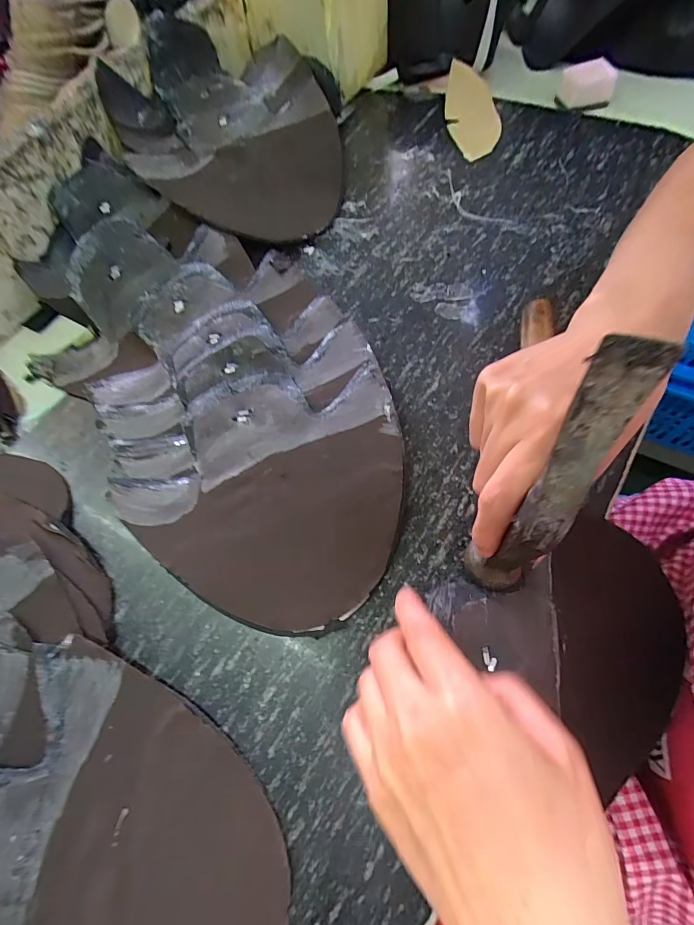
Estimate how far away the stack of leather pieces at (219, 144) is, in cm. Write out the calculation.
Opposite edges: (111, 124), (338, 124)
Physical size ≈ 21.7 cm
Size in the image = 338 - 111 = 227 px
Focal length ≈ 410 px
Depth = focal length × physical size / size in the image = 410 × 21.7 / 227 = 39.2 cm
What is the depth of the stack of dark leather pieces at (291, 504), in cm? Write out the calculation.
Opposite edges: (367, 343), (211, 607)
Physical size ≈ 22.0 cm
Size in the image = √((367 - 211)² + (607 - 343)²) = 307 px
Depth = focal length × physical size / size in the image = 410 × 22.0 / 307 = 29.4 cm
